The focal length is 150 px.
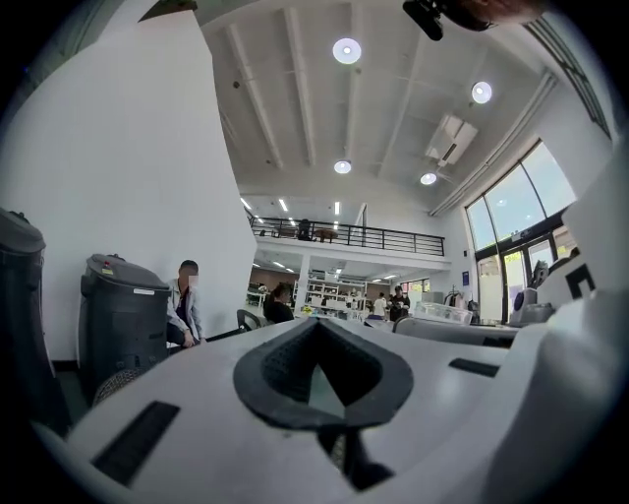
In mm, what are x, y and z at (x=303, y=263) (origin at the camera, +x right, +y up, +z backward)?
(-372, -417, -4462)

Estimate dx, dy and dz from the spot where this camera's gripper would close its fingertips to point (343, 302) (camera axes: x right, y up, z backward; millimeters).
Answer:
(837, -1553, -4188)

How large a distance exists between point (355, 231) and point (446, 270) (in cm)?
348.9

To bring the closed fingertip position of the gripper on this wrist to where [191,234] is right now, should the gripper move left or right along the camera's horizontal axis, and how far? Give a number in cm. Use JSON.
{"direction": "left", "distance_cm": 138.0}

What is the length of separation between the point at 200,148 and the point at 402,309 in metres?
4.183

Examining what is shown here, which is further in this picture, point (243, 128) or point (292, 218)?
point (292, 218)

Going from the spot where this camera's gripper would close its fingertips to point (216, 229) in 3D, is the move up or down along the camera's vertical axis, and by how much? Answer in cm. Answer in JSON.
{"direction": "up", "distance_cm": 32.0}

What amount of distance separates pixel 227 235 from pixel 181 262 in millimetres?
869

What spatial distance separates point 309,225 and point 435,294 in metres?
5.109

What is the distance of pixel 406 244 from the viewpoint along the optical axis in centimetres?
463.2

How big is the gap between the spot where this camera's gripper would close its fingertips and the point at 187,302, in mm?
1540

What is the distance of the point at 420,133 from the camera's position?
3032 mm

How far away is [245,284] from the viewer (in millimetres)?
2723

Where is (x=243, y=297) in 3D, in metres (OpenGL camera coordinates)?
(-1.416, -0.947, -2.672)

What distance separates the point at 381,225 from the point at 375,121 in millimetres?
3299

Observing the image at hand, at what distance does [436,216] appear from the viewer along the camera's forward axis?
476.8 cm

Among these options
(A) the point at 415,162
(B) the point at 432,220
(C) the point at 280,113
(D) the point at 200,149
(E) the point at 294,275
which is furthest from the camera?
(E) the point at 294,275

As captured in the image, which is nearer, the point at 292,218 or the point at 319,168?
the point at 319,168

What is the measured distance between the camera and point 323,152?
4646mm

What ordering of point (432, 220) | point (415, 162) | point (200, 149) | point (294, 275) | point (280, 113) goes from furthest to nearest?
point (294, 275)
point (432, 220)
point (415, 162)
point (280, 113)
point (200, 149)

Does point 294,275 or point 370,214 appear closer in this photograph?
point 370,214

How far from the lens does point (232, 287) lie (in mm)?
2286

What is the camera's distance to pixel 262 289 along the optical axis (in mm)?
6907

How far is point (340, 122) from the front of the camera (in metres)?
3.551

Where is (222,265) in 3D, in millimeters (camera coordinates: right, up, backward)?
(-1377, -234, -1991)

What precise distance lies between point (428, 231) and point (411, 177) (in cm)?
208.6

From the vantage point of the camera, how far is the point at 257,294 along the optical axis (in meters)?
6.606
